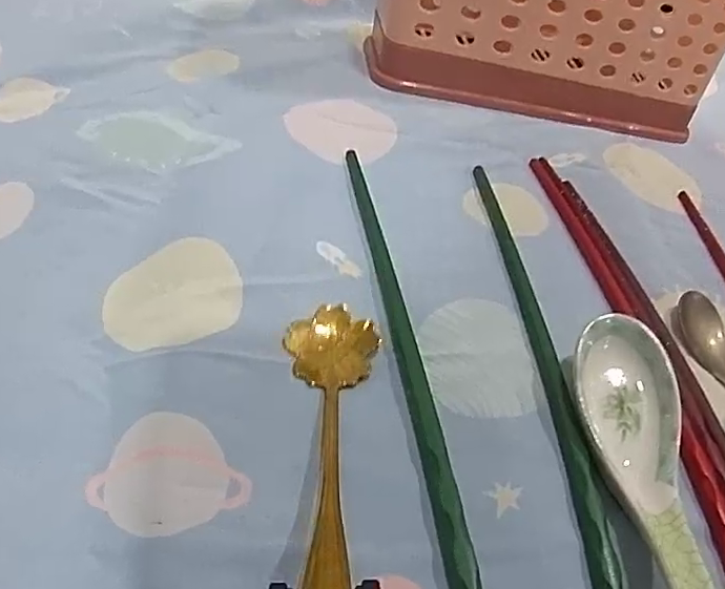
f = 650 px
Range to the gold flower-headed spoon at (328, 423) (inches)? Approximately 6.9 in
How far from the camera would you say the white ceramic spoon at (633, 423) is (inches)? Approximately 7.3 in
How far is it from the gold flower-headed spoon at (328, 423) over to the point at (420, 371) (inches)? Approximately 1.4 in
Can you tell how far the point at (474, 409) is from the camera (inches)? Approximately 7.4 in
